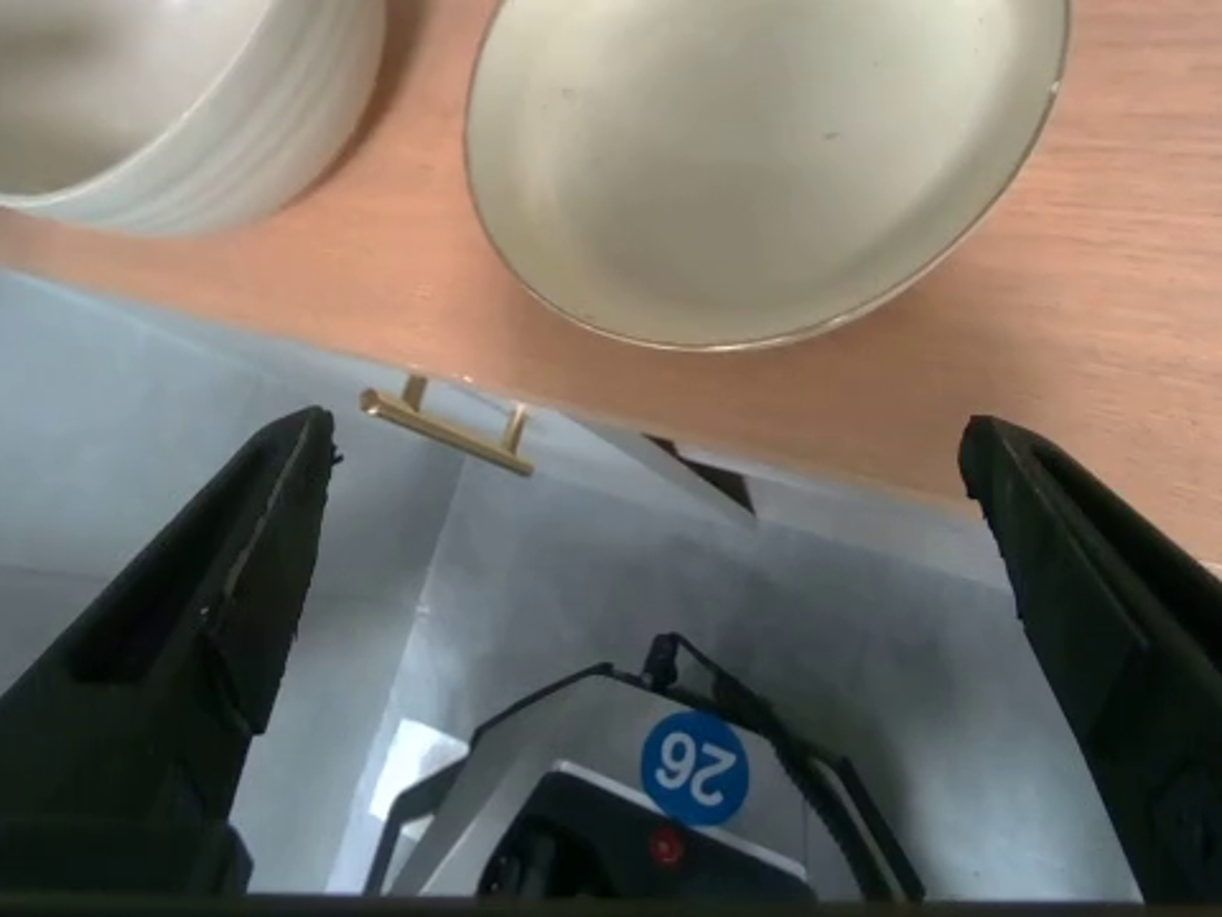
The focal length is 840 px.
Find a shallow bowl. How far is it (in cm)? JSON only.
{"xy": [762, 154], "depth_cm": 22.0}
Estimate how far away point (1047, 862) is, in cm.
80.4
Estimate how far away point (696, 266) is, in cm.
21.8
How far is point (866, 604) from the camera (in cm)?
89.4
